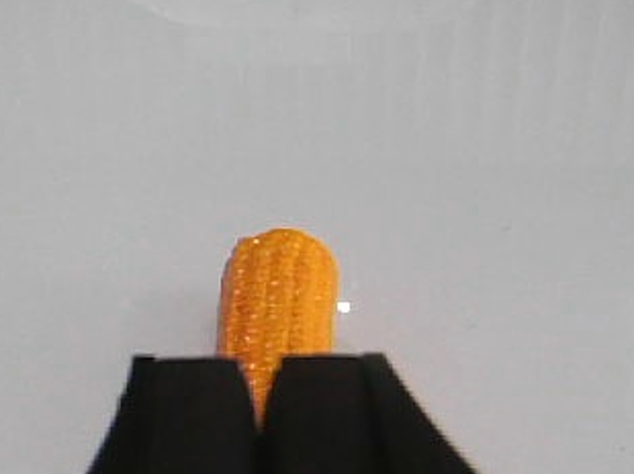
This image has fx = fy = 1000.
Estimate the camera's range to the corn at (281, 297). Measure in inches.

about 14.7 in

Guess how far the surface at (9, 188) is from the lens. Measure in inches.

about 20.8 in

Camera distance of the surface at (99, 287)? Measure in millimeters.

about 453 mm

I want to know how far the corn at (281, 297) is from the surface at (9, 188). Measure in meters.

about 0.222 m

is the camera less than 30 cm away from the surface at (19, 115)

no

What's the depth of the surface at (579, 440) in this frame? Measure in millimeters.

about 379 mm

